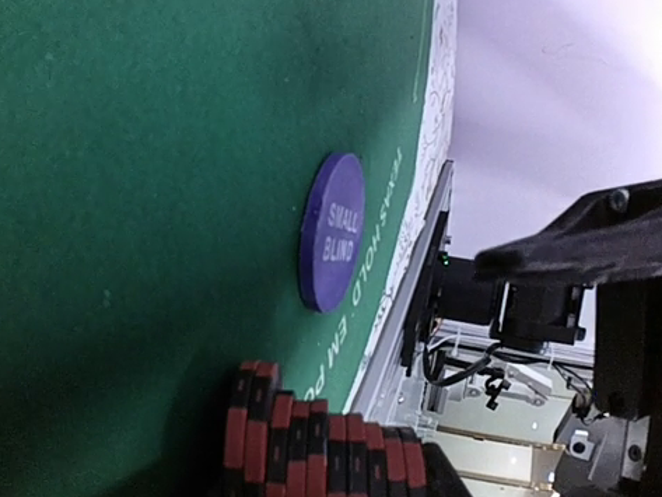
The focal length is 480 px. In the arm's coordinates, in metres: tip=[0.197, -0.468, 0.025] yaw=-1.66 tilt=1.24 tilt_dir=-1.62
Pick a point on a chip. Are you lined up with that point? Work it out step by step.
Chip: at (265, 385)
Spot straight below the gripper: (241, 441)
Error right in the image ≈ -0.005 m, ignoring height (the point only appears right of the landing spot because of the viewpoint)
Error up in the image ≈ 0.027 m
Image right, in the arm's axes = (cos(yaw), sin(yaw)) = (cos(-1.66), sin(-1.66)) = (-0.089, -0.996)
Image up, in the arm's axes = (-sin(yaw), cos(yaw)) = (0.996, -0.089)
Move = error right × image right + error up × image up = -0.005 × (-0.089, -0.996) + 0.027 × (0.996, -0.089) = (0.027, 0.003) m
Target = tip + move = (0.197, -0.468) + (0.027, 0.003) = (0.224, -0.465) m
Length of the move = √(0.027² + 0.003²) = 0.027 m
Lined up (within 0.02 m)? 0.027 ≥ 0.02, so no
